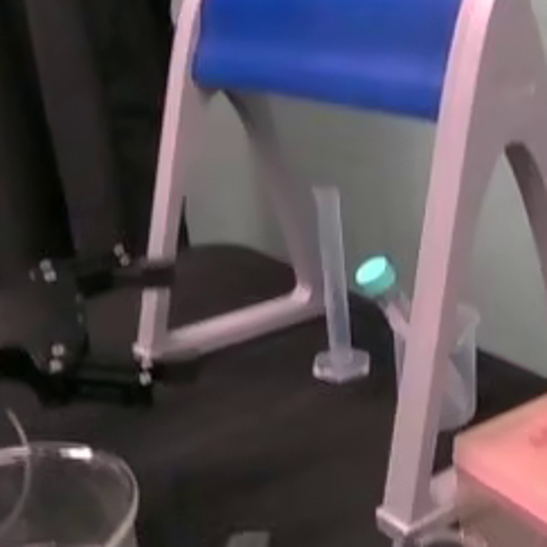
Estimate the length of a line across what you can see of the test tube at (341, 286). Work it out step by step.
Actual span: about 11.9 cm
Edges: (341, 214), (341, 381)
Span in pixels = 381 - 214 = 167 px
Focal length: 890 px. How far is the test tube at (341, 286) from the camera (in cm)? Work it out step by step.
Distance = focal length * actual span / span in pixels = 890 * 11.9 / 167 = 63.4 cm
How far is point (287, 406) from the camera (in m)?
0.593
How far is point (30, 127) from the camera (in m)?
1.060
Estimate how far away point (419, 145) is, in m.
1.096
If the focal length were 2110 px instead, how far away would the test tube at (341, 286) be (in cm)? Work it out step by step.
Distance = focal length * actual span / span in pixels = 2110 * 11.9 / 167 = 150.4 cm
